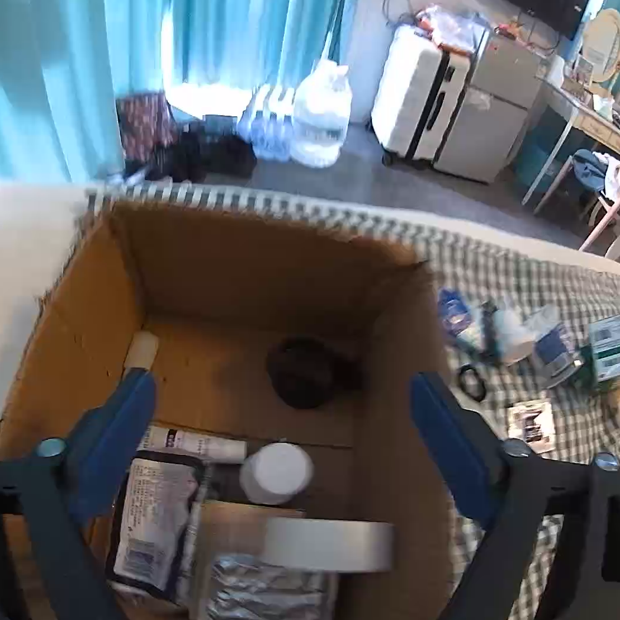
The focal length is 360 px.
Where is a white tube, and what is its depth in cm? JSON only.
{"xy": [142, 347], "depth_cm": 29.1}
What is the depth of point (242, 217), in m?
0.225
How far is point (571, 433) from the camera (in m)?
0.298
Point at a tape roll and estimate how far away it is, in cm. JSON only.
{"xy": [329, 544], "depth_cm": 14.7}
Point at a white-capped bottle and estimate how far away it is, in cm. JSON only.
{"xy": [277, 471], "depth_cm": 18.2}
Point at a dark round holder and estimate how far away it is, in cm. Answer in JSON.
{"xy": [301, 373], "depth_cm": 28.5}
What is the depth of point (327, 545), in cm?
14.7
